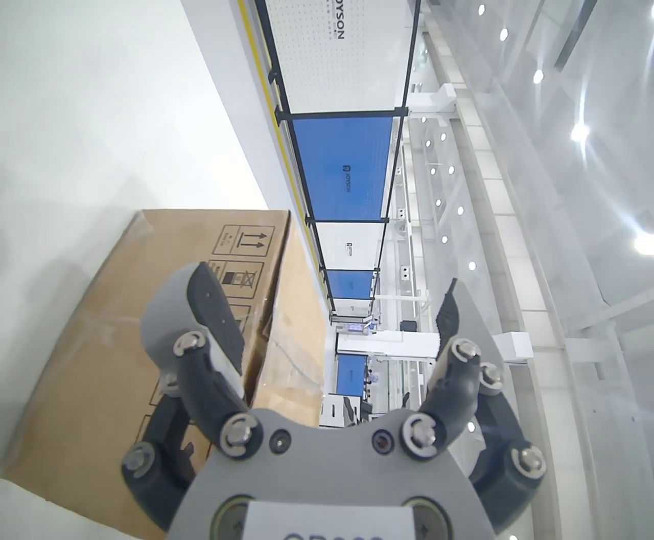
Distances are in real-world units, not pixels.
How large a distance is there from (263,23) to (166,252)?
231.1 centimetres

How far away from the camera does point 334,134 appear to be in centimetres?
235.1

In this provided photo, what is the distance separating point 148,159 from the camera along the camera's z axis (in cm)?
25.4

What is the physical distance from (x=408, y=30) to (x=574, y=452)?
7.691m

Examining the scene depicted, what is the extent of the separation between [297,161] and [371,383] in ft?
21.951

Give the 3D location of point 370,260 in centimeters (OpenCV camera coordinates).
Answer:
(62.9, -16.2, 418.5)

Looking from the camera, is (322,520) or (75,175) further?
(75,175)

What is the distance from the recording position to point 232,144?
16.33 inches

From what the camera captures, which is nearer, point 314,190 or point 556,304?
point 314,190

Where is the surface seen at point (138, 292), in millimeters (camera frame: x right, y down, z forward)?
(-142, 16, 171)

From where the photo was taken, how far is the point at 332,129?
7.548 ft

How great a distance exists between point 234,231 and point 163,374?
13.3 centimetres

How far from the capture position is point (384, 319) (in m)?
7.046

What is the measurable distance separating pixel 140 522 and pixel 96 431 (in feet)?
0.185

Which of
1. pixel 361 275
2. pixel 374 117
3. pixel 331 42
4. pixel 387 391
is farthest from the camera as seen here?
pixel 387 391

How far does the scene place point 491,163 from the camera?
6.561 metres

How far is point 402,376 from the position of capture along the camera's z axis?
7176 mm

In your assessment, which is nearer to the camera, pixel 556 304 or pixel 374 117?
pixel 374 117

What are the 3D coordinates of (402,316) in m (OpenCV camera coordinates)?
(1.980, 1.355, 7.073)

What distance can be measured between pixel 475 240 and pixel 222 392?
800.6cm

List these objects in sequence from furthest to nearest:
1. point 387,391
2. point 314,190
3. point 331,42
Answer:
1. point 387,391
2. point 314,190
3. point 331,42

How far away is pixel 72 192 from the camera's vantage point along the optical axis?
18.3 centimetres

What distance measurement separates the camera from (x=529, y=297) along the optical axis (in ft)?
18.639
